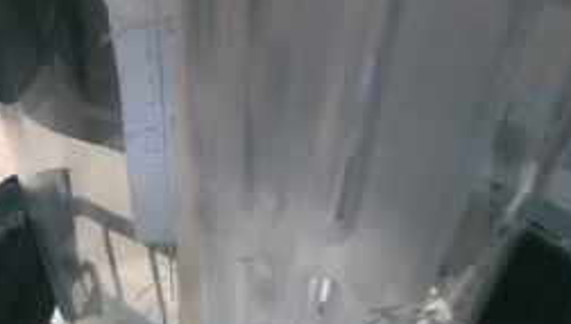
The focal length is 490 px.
what is distance of the surface at x=535, y=241 to the camera
Give it in mm. No need to be exact.
~79 millimetres.
distance from camera to the surface at x=37, y=257? Give it in mm. No need to be exact.
~74 millimetres.
From the surface at x=554, y=311, how far is the surface at x=538, y=227? Give it in mm. No need to be exact.
~12 millimetres.
Camera distance of the surface at x=483, y=309? Give it in mm. No need to be exact.
~88 millimetres.
Quick check: how far is the surface at x=483, y=309 from the surface at x=535, y=241? Give it in mm. No need to be exact.
~16 millimetres.
From the camera, how far is the surface at x=554, y=311? Give it in mm. No need to be exact.
~76 millimetres.
What's the depth to the surface at x=510, y=270? Give it in mm. No need to be exact.
~83 millimetres.
